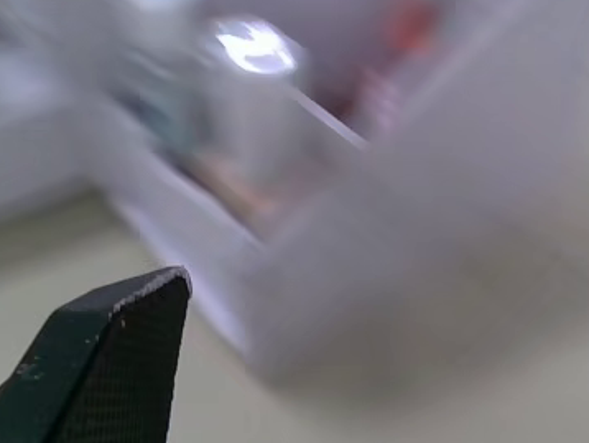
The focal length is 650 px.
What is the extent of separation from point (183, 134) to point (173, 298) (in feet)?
0.513

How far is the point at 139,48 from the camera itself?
23.3cm

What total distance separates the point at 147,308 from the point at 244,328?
152 mm

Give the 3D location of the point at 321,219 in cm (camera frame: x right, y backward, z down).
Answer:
(0.9, -20.4, 0.0)

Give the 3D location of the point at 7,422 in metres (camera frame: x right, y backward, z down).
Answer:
(-0.026, -0.061, 0.018)

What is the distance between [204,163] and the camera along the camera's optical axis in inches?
9.44

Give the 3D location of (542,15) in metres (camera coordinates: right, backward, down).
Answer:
(0.081, -0.206, -0.068)

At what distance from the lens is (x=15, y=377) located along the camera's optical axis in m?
0.066

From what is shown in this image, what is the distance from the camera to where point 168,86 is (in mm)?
234

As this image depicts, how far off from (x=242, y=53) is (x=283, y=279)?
7.2 cm

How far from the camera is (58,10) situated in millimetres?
235

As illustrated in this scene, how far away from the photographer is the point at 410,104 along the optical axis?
20.0 centimetres

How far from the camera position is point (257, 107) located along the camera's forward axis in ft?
0.619

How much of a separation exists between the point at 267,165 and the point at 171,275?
10.9 cm

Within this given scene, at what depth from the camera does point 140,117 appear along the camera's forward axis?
25.6cm

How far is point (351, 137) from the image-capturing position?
194mm

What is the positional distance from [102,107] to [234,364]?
0.114 m

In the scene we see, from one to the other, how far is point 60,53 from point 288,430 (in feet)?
0.533
